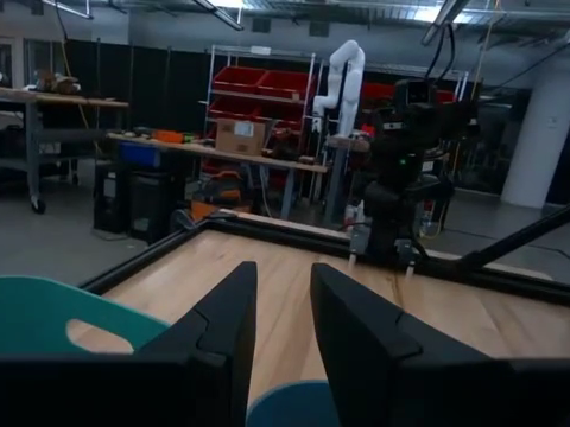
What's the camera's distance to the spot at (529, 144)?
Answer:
It's about 525.2cm away.
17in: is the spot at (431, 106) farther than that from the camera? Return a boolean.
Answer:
true
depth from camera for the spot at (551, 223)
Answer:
About 68.9cm from the camera.
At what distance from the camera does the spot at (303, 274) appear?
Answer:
Around 66.1cm.
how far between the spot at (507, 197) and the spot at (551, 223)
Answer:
It comes to 536.8cm.
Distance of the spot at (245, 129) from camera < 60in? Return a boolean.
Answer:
false
